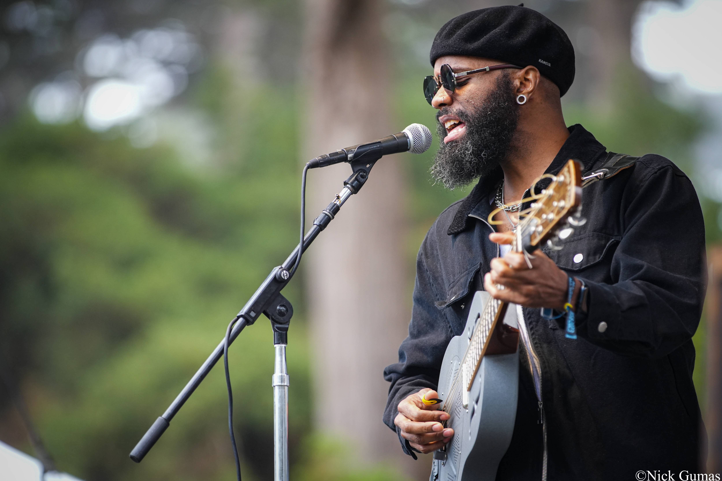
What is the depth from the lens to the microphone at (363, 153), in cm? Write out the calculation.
Edges: (308, 168), (426, 127)
Physical span across the line of sight ≈ 21.0 cm
Span in pixels = sqrt((426 - 308)^2 + (168 - 127)^2) = 125 px
Focal length ≈ 2970 px
Depth = focal length * physical span / span in pixels = 2970 * 21.0 / 125 = 499.0 cm
